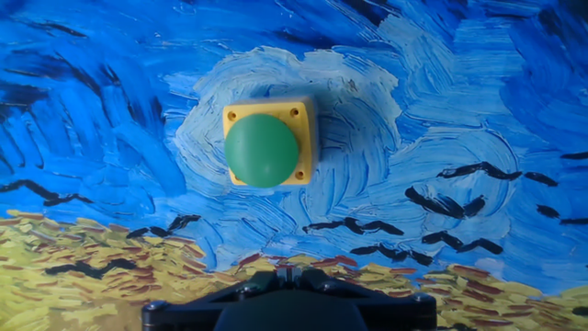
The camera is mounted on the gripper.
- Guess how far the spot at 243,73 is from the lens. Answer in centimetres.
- The camera is 38.6 centimetres from the spot at 243,73.
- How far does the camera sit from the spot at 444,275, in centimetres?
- 40.0 centimetres, roughly.
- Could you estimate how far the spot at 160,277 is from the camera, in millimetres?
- Maybe 463 millimetres.
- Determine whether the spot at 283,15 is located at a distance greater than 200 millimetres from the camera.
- yes
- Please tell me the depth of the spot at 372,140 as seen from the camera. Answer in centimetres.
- Maybe 38.1 centimetres.
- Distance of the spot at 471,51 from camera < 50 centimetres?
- yes
